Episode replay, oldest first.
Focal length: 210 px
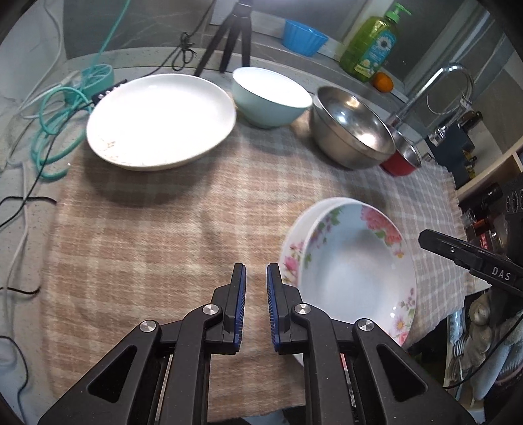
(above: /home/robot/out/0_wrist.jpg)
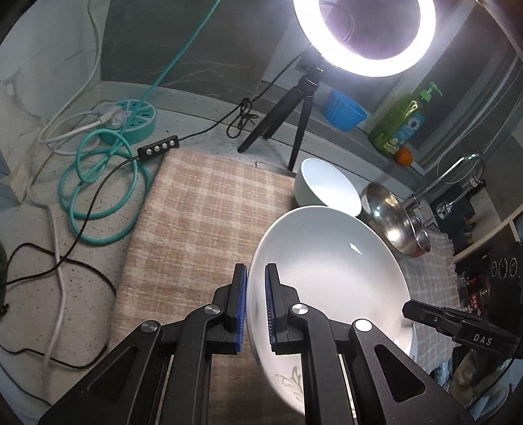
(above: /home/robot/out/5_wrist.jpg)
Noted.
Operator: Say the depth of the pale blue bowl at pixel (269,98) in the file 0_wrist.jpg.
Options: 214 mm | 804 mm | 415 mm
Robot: 214 mm
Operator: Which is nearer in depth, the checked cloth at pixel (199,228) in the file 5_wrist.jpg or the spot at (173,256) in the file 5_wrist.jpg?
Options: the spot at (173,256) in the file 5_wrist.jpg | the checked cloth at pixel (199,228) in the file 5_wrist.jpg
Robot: the spot at (173,256) in the file 5_wrist.jpg
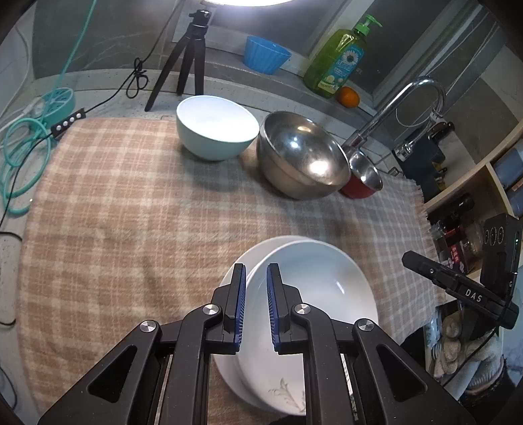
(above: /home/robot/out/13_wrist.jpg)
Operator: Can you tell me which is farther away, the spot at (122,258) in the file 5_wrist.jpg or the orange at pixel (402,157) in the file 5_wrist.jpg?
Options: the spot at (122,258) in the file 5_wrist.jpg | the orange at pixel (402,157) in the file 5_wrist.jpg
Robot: the orange at pixel (402,157) in the file 5_wrist.jpg
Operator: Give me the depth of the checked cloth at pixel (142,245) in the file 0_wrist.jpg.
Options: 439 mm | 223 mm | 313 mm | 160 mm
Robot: 160 mm
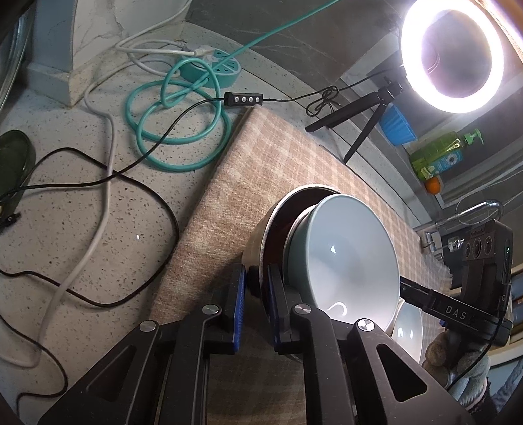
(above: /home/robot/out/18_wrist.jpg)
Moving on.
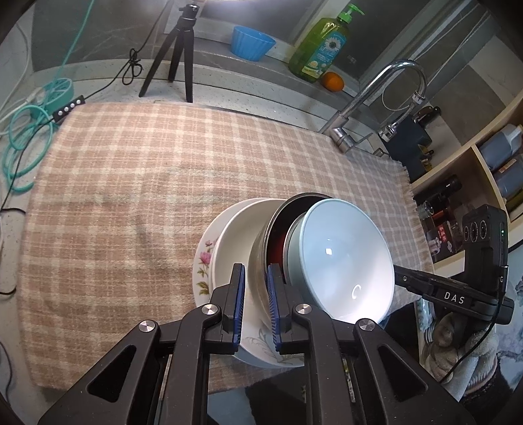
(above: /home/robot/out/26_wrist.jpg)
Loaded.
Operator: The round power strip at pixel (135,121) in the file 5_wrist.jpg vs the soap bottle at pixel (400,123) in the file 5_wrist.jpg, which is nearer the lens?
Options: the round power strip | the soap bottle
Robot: the round power strip
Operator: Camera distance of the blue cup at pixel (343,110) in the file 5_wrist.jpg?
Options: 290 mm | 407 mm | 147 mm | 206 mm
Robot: 407 mm
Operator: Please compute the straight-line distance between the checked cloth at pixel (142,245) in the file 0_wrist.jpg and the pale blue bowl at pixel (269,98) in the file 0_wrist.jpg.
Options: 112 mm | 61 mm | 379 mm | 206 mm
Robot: 206 mm
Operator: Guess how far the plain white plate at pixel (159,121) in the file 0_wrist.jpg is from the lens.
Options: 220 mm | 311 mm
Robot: 220 mm
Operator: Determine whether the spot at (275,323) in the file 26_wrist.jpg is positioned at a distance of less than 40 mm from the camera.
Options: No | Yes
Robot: No
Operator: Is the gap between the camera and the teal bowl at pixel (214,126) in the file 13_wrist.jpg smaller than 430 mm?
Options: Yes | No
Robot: Yes
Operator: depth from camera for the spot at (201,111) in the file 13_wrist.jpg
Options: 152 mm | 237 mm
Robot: 237 mm
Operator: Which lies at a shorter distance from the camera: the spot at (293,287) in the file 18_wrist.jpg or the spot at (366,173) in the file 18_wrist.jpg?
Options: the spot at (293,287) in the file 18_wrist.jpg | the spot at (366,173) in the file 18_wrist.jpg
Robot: the spot at (293,287) in the file 18_wrist.jpg
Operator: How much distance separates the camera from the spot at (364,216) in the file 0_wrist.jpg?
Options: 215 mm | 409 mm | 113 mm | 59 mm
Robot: 215 mm
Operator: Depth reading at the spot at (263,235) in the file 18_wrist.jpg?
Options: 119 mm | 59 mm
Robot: 119 mm
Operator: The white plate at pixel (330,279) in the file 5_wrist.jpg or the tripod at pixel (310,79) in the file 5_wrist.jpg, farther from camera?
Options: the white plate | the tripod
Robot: the tripod
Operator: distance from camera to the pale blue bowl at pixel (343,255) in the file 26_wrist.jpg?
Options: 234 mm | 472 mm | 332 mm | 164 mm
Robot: 164 mm
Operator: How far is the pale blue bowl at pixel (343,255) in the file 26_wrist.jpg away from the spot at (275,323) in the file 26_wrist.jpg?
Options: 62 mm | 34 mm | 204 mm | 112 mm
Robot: 112 mm
